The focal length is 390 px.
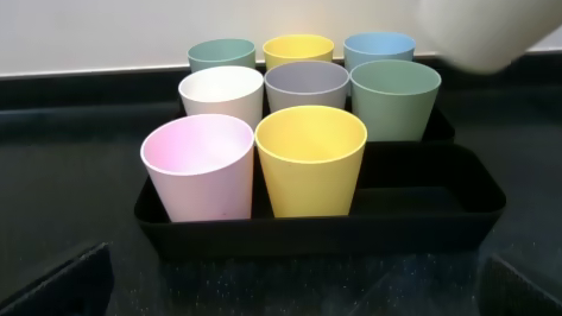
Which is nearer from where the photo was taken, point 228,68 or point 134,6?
point 228,68

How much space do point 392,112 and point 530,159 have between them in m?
0.162

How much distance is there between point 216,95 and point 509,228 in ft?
0.890

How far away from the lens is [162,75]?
1.590 ft

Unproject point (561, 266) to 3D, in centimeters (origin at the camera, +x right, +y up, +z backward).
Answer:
(19.4, -7.5, -26.9)

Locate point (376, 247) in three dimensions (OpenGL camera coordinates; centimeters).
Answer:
(6.8, -6.4, -27.8)

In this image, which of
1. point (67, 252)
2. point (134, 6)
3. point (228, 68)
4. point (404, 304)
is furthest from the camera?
point (134, 6)

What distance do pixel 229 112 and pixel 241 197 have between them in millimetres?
94

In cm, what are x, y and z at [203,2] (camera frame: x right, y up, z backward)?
(-9.1, 18.3, -44.8)

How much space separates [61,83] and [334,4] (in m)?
0.360

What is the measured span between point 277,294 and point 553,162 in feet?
0.967

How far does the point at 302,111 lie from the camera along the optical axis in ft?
0.955

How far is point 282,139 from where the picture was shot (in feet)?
0.961

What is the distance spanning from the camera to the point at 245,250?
0.914 ft

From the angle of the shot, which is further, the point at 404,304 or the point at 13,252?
the point at 13,252

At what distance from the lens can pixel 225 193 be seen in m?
0.250

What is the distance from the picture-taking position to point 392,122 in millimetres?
323

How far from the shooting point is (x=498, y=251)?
28.3 centimetres

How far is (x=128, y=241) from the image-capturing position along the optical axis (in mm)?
309

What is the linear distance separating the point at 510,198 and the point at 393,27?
0.787 ft

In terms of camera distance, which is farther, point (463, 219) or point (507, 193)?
point (507, 193)

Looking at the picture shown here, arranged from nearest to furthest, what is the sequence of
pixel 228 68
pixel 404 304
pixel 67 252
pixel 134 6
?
pixel 404 304 < pixel 67 252 < pixel 228 68 < pixel 134 6

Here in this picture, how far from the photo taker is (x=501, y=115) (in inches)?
17.59
